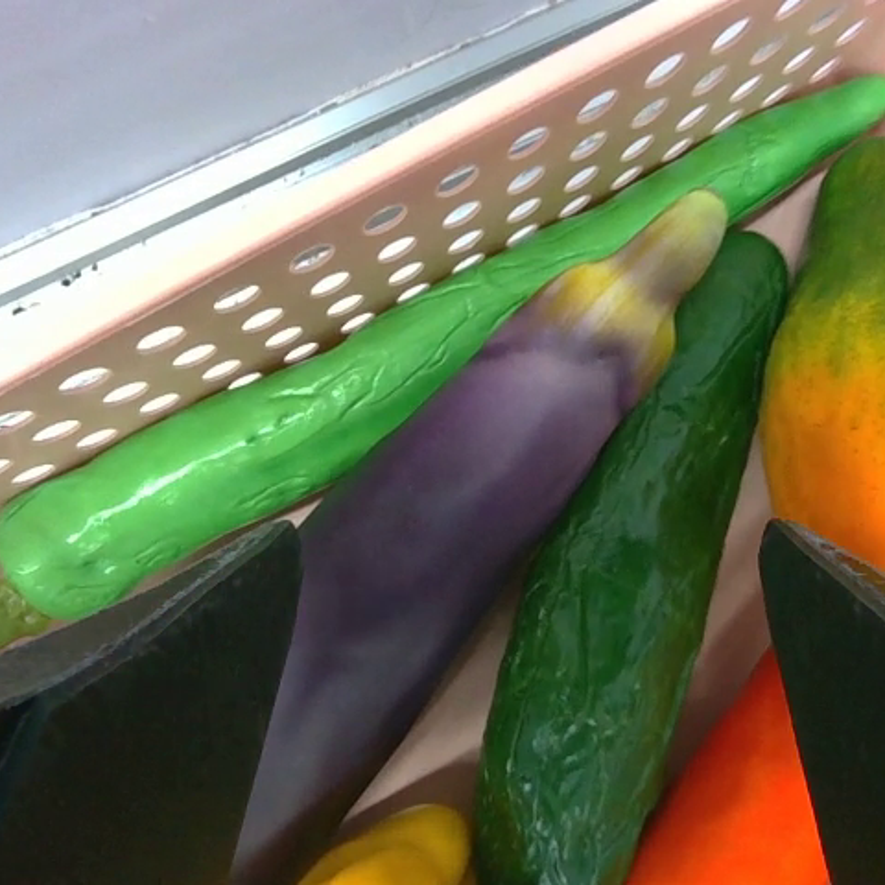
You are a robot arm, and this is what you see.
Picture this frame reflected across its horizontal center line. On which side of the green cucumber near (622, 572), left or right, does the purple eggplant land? left
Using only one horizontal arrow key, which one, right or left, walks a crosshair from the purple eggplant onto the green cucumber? right
